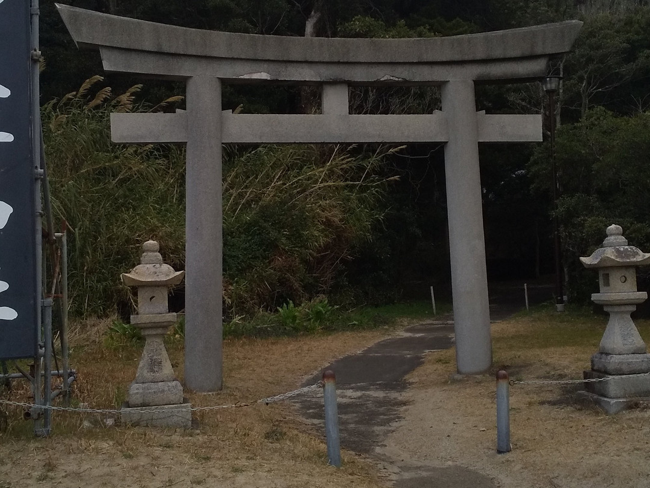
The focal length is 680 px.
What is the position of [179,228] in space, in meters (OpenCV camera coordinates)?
(-2.93, -0.31, 13.72)

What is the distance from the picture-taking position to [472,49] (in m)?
8.38

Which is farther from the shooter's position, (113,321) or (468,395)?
(113,321)

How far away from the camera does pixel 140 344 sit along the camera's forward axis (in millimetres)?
11376

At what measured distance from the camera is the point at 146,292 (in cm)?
589

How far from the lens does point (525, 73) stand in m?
8.47

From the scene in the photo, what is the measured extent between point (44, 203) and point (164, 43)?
2582 millimetres

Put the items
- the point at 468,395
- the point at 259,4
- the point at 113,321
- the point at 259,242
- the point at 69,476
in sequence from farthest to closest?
the point at 259,4, the point at 259,242, the point at 113,321, the point at 468,395, the point at 69,476

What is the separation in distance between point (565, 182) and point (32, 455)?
15410 mm

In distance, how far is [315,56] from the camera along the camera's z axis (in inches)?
319

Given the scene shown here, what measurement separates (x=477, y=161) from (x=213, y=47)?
347 cm

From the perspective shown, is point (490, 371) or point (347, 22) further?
point (347, 22)

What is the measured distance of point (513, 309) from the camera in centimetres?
1887

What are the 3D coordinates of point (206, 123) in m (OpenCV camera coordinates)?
(-1.36, -1.38, 7.82)

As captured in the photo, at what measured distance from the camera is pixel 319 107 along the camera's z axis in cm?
1867

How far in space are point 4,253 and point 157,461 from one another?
177 cm

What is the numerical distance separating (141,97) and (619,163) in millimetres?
12443

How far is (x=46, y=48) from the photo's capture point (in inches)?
780

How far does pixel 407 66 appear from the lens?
8.44 meters

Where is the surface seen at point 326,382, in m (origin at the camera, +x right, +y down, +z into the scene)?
(0.01, 1.02, 5.03)

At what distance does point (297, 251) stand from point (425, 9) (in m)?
11.6

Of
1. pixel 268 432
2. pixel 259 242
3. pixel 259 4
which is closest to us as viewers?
pixel 268 432

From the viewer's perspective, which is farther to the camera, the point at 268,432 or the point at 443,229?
the point at 443,229
